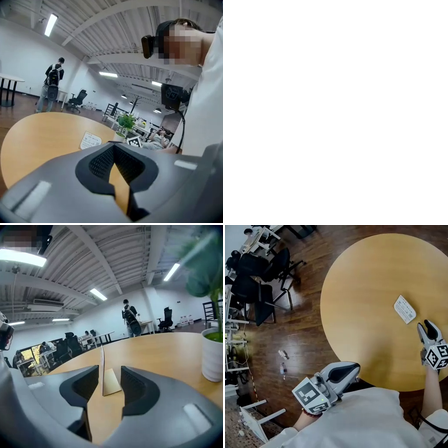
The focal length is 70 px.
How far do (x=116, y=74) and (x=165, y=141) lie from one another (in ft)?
10.975

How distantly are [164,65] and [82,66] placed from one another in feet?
13.061

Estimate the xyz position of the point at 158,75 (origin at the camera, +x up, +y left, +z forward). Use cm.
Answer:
(161.2, -215.4, 246.3)

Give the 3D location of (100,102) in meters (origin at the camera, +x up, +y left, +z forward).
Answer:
(0.831, 0.992, 5.993)

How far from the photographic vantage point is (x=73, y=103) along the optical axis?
136.59 inches

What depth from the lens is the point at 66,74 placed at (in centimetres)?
301.6

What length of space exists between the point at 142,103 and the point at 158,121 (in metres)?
1.934

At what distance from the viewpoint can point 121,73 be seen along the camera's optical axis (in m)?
3.947

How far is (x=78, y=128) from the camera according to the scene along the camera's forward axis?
62.6 centimetres

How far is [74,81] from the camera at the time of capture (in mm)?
3388

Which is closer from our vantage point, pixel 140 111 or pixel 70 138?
pixel 70 138

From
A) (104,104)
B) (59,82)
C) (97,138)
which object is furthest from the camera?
(104,104)

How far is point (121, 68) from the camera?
3388 millimetres

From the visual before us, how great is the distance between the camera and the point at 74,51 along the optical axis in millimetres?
2641

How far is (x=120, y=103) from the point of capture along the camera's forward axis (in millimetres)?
5398

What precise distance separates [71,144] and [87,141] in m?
0.118

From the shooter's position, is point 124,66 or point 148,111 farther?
point 148,111

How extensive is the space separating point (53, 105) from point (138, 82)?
462.4cm

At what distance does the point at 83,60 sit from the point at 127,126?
443.7 cm

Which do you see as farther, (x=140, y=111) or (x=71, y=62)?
(x=140, y=111)

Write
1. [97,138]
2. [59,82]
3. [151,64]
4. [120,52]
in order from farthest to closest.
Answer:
1. [59,82]
2. [120,52]
3. [151,64]
4. [97,138]

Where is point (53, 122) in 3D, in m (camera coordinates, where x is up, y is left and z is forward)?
(-0.102, 0.513, 0.493)

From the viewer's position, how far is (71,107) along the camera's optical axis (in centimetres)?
329.3
